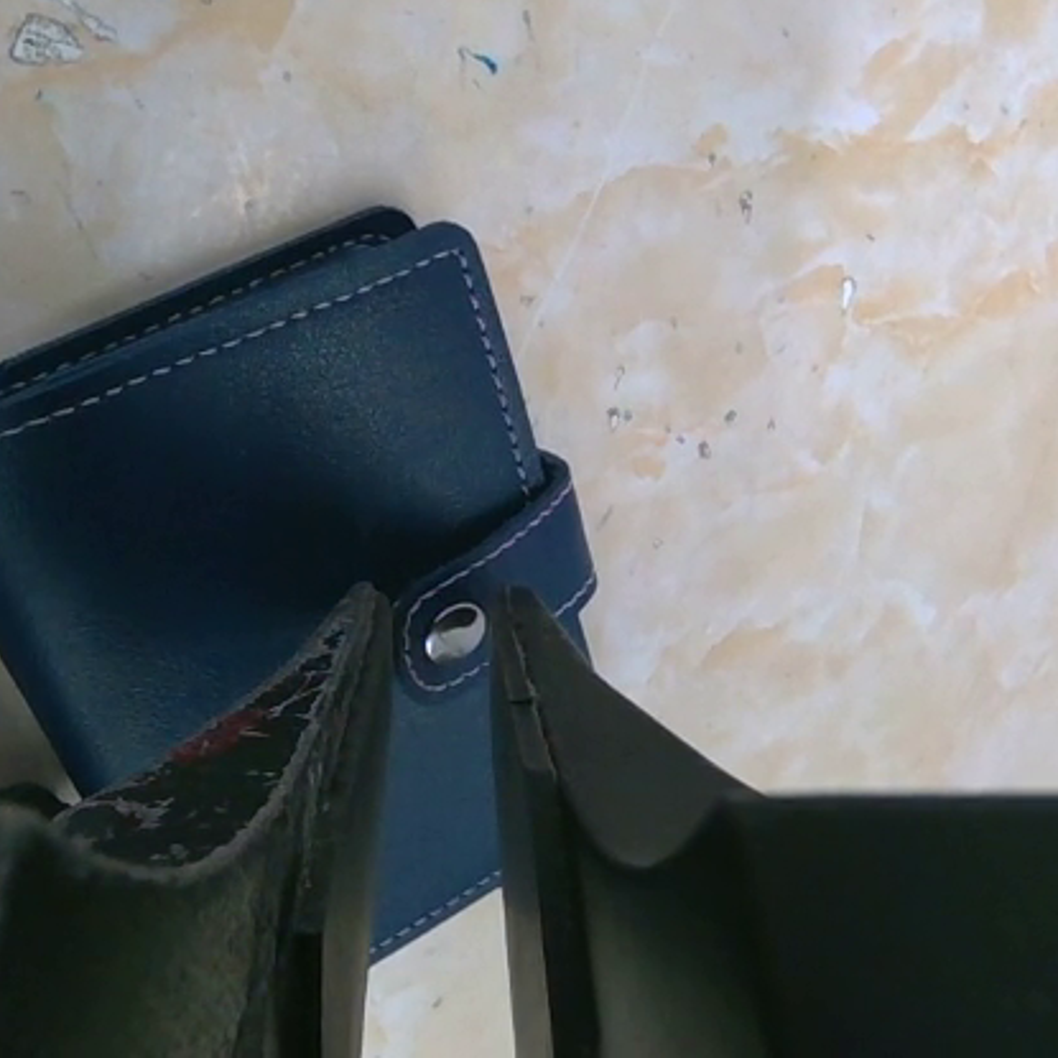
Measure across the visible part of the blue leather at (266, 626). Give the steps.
True size: about 7.9 cm
Endpoints: (41, 721), (575, 498)
Size in the image = sqrt((575 - 41)^2 + (721 - 498)^2) = 579 px
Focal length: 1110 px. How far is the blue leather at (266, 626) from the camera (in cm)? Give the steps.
Distance = focal length * true size / size in the image = 1110 * 7.9 / 579 = 15.1 cm
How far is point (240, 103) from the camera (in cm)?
14.2
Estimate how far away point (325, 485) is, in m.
0.15
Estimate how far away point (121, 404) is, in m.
0.13
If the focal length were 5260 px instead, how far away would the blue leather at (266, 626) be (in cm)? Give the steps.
Distance = focal length * true size / size in the image = 5260 * 7.9 / 579 = 71.8 cm
